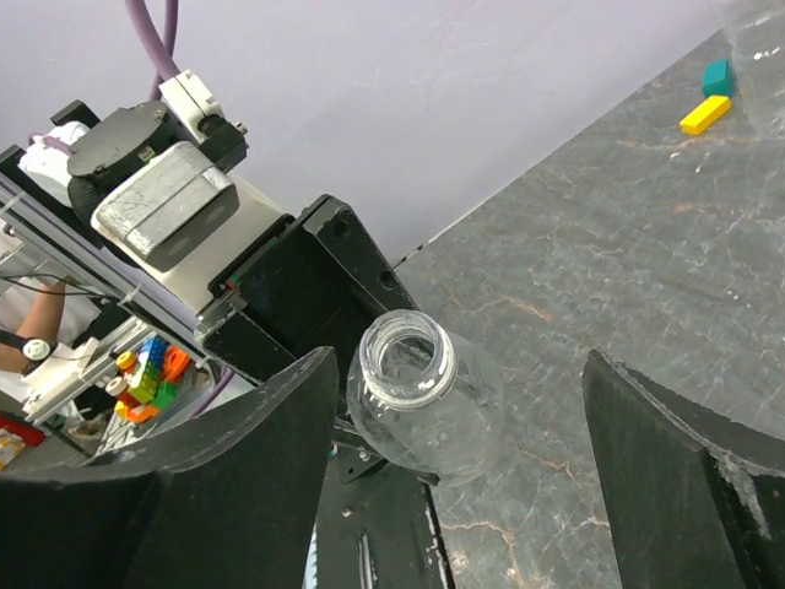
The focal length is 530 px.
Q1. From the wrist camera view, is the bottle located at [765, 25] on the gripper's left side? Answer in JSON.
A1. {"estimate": false}

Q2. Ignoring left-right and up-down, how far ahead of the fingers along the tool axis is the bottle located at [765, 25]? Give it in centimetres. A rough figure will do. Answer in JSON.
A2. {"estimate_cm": 36}

